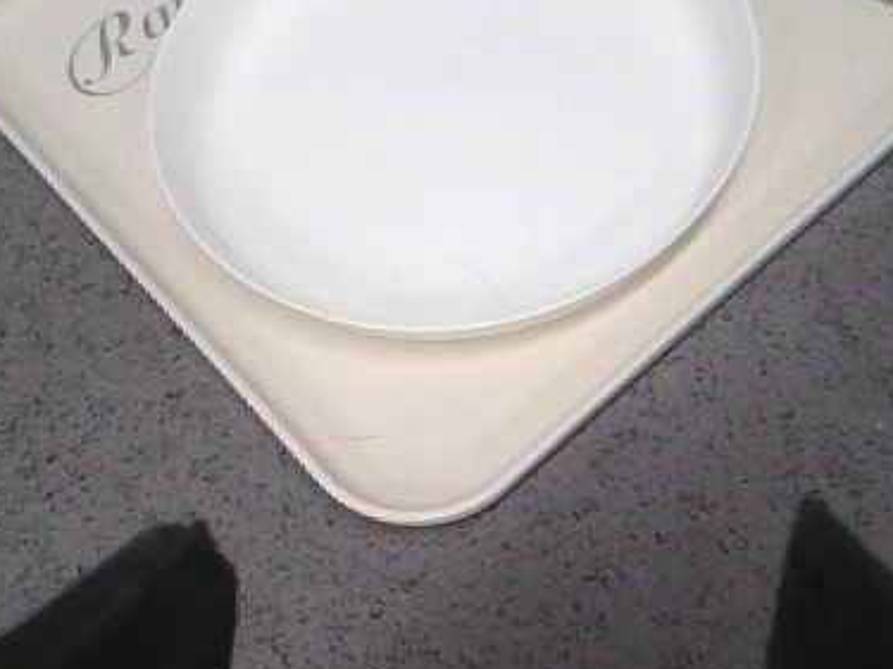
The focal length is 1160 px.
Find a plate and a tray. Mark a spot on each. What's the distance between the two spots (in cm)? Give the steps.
Plate: at (456, 94), depth ≈ 36.9 cm
Tray: at (413, 432), depth ≈ 31.6 cm
Offset across the image ≈ 10.3 cm
Depth offset = 36.9 - 31.6 = 5.3 cm
Straight-line distance = √(offset across the image² + depth offset²) = √(10.3² + 5.3²) = 11.6 cm
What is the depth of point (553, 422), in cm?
31.2
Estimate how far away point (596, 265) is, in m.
0.332
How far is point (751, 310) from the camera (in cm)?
32.4
